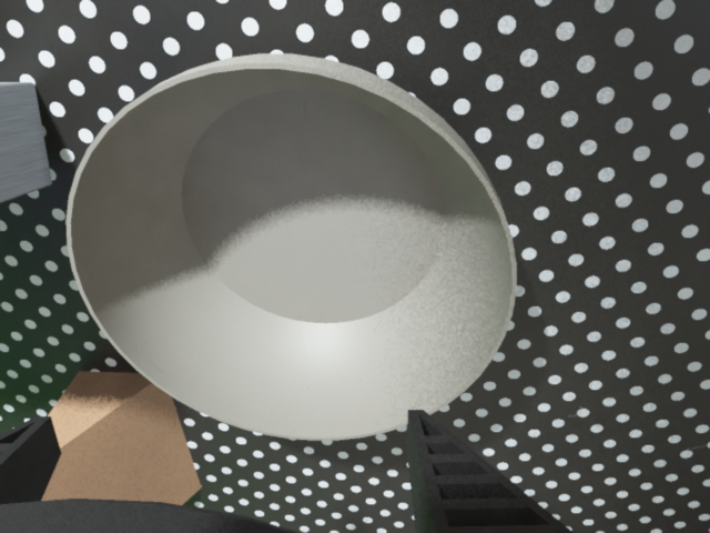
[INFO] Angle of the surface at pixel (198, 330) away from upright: 28 degrees
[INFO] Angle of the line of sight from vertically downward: 34 degrees
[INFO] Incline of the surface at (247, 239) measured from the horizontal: 0 degrees
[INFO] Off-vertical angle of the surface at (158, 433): 32 degrees
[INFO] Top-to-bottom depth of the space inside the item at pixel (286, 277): 3.8 centimeters
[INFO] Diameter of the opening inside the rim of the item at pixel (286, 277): 11.7 centimeters
